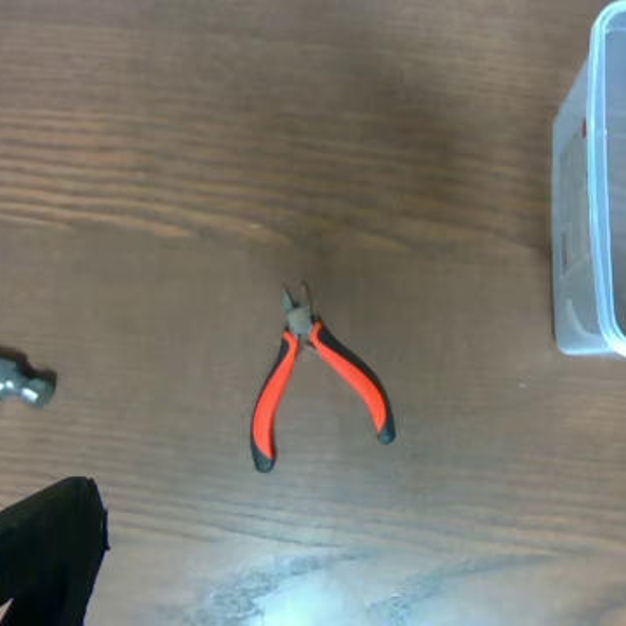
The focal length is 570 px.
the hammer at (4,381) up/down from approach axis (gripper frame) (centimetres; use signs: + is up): -10
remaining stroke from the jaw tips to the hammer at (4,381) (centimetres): 20
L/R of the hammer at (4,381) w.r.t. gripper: left
